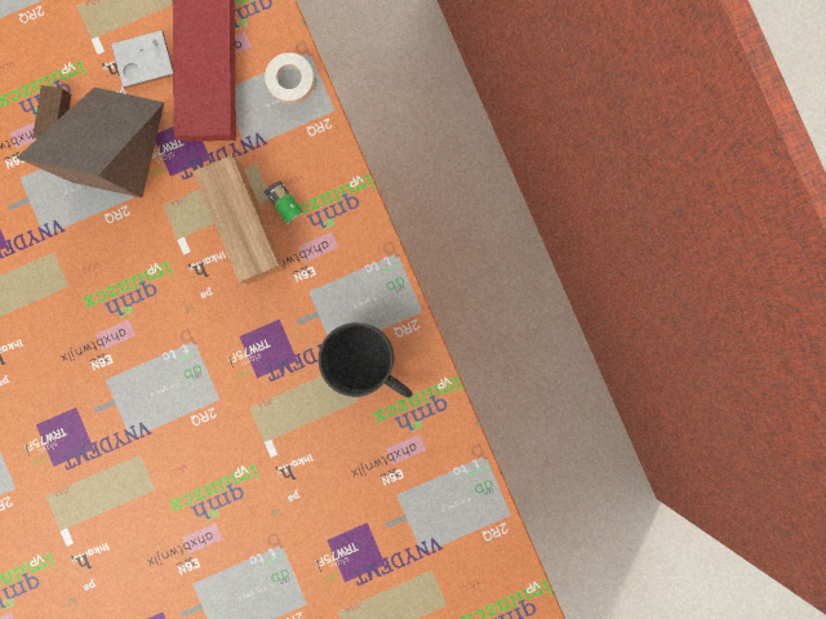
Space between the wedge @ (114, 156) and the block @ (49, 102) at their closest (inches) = 0.9 inches
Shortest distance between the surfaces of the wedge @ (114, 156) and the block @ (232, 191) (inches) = 2.9 inches
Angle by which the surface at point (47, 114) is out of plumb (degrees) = 90°
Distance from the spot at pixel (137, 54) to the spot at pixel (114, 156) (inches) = 7.6 inches
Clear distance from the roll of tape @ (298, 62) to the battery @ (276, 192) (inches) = 4.0 inches
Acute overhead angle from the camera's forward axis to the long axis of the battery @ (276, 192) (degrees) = 35°
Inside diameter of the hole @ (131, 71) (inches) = 0.8 inches
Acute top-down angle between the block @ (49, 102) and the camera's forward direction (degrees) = 10°
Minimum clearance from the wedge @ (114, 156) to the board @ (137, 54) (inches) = 0.2 inches
